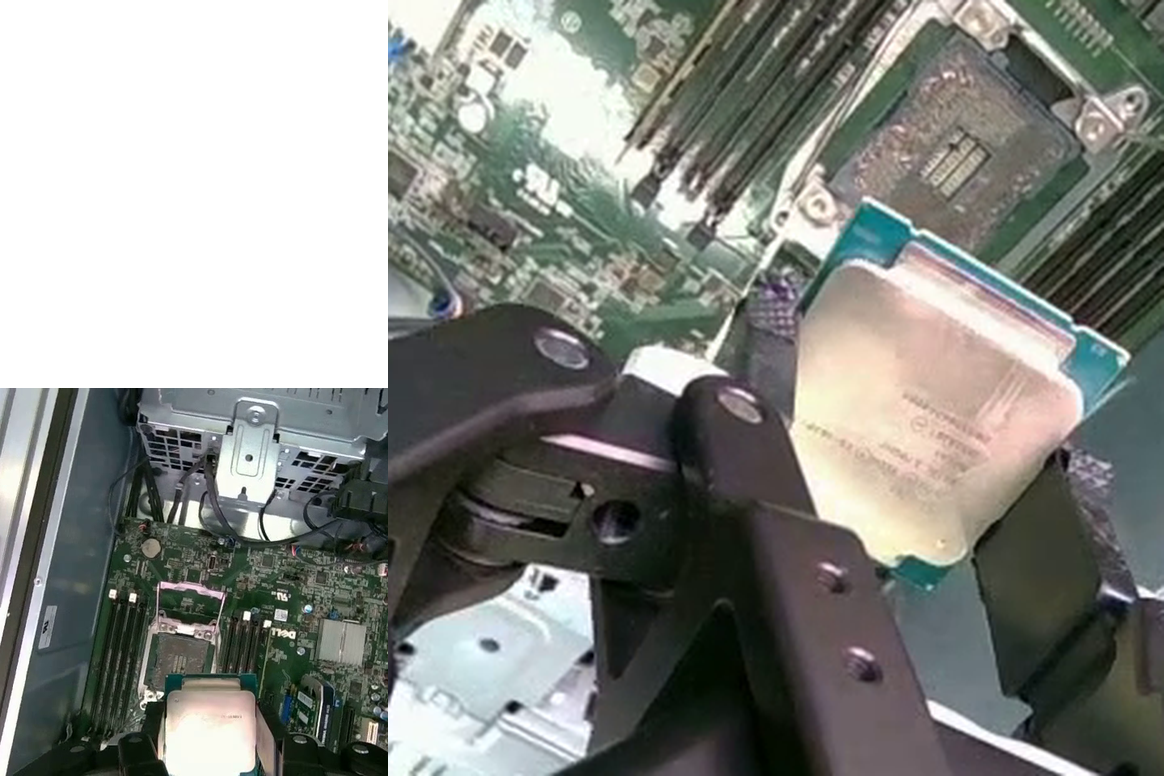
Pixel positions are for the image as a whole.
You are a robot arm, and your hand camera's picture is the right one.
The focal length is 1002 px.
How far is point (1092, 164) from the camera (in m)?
0.30
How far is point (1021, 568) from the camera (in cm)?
14.7
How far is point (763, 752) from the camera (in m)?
0.07
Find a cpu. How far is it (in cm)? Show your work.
Pixel: (939, 373)
Endpoints: (799, 330), (1034, 476)
Size in the image = sqrt((1034 - 799)^2 + (476 - 330)^2) = 277 px
Actual size ≈ 4.2 cm
Depth = focal length * actual size / size in the image = 1002 * 4.2 / 277 = 15.2 cm
